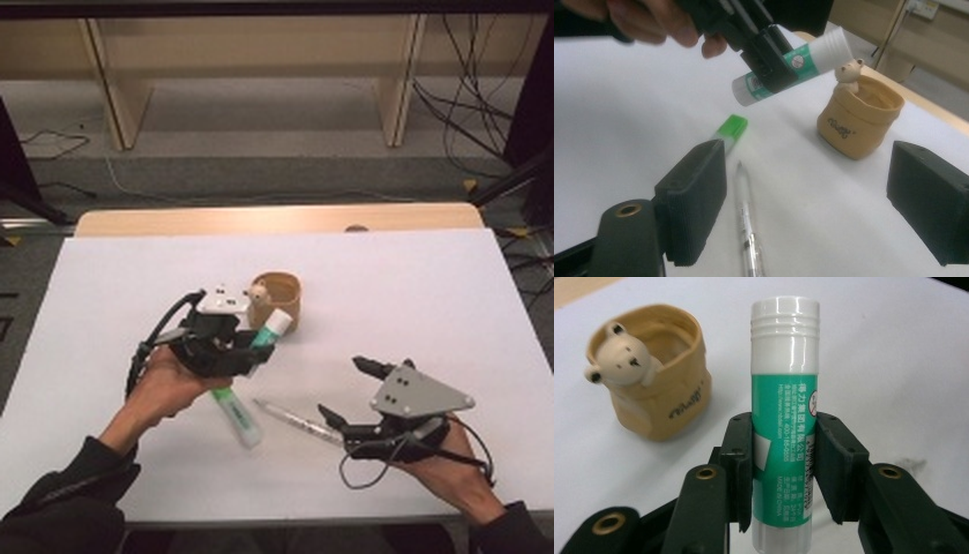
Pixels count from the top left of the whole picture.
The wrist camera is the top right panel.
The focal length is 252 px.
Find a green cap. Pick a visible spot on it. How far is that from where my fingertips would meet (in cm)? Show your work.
Where the fingertips would meet: pixel (803, 153), depth ≈ 11.2 cm
Green cap: pixel (731, 128), depth ≈ 28.8 cm
Ahead = object depth - fingertip depth = 28.8 - 11.2 = 17.6 cm
Right of the fingertips ≈ -7.0 cm
Down from the fingertips ≈ -1.8 cm
Total distance = √(ahead² + right² + down²) = √(17.6² + (-7.0)² + (-1.8)²) = 19.0 cm
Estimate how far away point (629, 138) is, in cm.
26.4
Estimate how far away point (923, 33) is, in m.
1.456
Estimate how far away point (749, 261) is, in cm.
18.7
